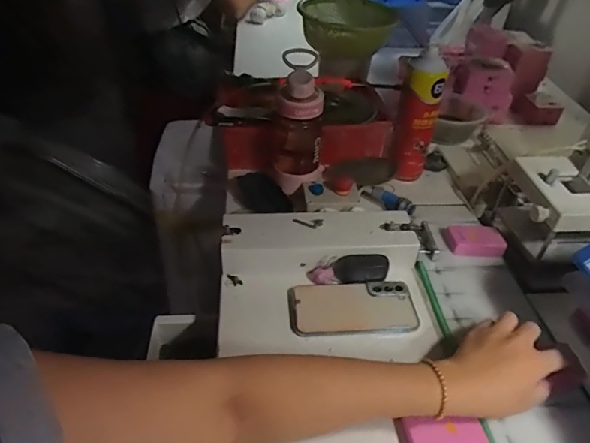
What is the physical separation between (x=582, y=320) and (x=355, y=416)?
0.337 meters

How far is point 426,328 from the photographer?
526 mm

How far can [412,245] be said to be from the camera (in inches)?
22.52

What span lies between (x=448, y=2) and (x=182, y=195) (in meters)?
0.875

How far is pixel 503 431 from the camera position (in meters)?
0.431

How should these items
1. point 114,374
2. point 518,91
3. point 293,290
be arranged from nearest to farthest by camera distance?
point 114,374 → point 293,290 → point 518,91

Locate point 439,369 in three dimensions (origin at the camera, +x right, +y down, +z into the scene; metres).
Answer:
(0.129, 0.132, 0.402)

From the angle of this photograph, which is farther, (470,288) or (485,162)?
(485,162)

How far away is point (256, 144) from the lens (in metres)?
0.721

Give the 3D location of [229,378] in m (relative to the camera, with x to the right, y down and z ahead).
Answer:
(-0.052, 0.124, 0.357)

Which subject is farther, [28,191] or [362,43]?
[28,191]

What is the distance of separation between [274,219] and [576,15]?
3.347 ft

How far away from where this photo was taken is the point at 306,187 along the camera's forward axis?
0.675 m

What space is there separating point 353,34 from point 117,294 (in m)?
1.266

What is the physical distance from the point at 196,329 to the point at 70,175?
66.4cm

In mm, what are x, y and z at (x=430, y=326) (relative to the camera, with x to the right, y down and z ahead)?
(160, 125, 534)

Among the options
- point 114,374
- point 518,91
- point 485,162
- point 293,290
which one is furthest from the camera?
point 518,91

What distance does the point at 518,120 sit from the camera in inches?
37.53

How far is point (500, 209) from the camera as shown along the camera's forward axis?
667 millimetres

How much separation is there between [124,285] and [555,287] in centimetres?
144.0

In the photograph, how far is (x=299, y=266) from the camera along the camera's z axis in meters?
0.579

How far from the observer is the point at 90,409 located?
276 millimetres

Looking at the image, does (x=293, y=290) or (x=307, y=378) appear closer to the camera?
(x=307, y=378)
